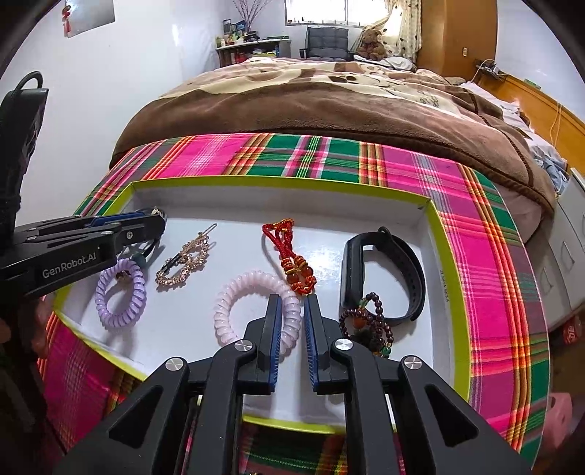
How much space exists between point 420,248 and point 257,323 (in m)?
0.13

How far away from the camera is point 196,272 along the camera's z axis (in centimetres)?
15.3

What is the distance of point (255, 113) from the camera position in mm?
538

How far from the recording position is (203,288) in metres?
0.14

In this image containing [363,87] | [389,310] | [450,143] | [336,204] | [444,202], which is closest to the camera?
[389,310]

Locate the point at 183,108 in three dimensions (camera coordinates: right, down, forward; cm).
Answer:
(-34.3, -43.8, 56.4)

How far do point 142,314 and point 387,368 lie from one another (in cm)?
15.6

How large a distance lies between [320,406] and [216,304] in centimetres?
8.8

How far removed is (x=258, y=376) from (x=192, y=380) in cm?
2.4

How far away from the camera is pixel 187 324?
0.421ft

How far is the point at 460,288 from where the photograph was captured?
100 mm

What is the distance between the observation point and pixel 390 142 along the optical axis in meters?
0.48

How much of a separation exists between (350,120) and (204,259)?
52.2 centimetres

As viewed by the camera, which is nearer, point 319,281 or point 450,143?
point 319,281

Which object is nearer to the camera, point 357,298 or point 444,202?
point 357,298

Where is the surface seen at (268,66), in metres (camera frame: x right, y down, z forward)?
(-0.121, -0.958, 0.921)

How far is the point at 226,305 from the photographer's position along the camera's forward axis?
13.3 centimetres

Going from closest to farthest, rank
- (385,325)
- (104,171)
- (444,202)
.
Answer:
1. (385,325)
2. (444,202)
3. (104,171)

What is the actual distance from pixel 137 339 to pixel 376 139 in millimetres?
590

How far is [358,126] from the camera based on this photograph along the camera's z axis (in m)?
0.49

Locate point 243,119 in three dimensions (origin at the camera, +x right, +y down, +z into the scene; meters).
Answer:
(-0.129, -0.346, 0.539)

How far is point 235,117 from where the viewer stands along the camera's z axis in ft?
1.77

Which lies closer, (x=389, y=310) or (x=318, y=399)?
(x=318, y=399)
